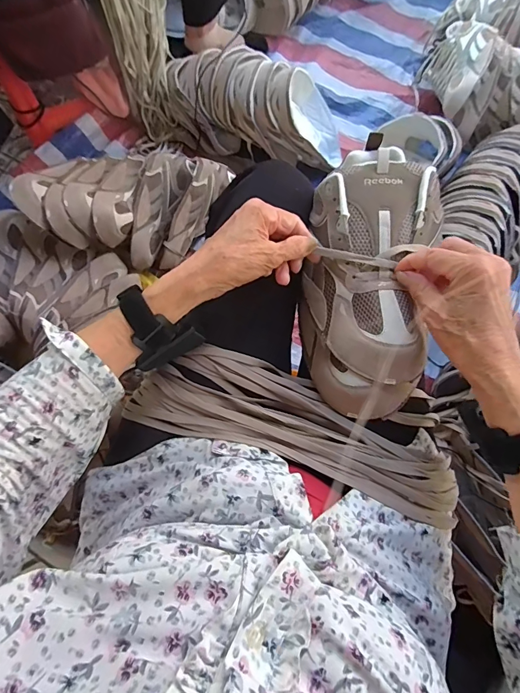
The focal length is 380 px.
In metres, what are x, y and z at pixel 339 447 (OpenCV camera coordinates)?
(0.076, 0.096, 0.364)

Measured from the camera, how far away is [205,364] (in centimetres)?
38.1

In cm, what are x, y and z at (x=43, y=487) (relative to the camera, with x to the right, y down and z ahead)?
(-18.6, 12.1, 32.8)

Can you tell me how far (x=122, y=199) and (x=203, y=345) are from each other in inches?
20.80

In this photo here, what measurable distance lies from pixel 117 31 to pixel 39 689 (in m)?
1.033

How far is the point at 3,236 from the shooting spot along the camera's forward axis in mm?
760

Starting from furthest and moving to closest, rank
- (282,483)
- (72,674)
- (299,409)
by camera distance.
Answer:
1. (299,409)
2. (282,483)
3. (72,674)

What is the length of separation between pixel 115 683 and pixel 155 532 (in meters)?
0.097

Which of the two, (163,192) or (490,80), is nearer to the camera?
(163,192)

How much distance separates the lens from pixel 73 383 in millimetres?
303

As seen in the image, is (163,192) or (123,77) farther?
(123,77)

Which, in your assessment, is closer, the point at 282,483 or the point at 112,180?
the point at 282,483

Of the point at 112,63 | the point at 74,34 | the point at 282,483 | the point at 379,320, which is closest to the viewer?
the point at 282,483

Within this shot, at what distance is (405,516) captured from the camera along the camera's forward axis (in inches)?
13.89

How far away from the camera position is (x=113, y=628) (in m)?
0.215

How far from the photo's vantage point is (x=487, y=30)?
0.873 meters

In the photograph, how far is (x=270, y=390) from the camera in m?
0.394

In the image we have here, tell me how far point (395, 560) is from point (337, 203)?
0.330m

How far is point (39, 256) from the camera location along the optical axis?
2.488 feet

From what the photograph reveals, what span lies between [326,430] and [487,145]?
2.855 ft

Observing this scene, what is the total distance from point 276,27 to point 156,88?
46.9 centimetres

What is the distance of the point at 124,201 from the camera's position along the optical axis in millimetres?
771

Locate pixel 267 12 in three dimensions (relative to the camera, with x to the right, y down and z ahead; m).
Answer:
(0.021, -0.956, 1.092)
